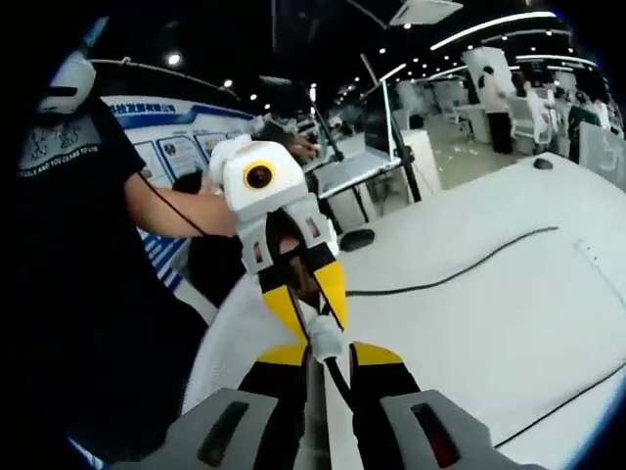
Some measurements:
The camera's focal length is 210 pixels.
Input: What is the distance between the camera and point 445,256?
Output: I'd say 38.0 centimeters.
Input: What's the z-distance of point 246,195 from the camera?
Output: Maybe 17.1 centimeters.
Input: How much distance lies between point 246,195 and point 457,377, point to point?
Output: They're about 33.1 centimeters apart.
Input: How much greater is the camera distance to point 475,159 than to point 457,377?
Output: That's about 213.7 centimeters.
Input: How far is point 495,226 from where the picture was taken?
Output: Estimated at 36.1 centimeters.
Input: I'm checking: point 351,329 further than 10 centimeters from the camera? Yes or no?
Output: Yes.
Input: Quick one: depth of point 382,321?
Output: I'd estimate 33.1 centimeters.
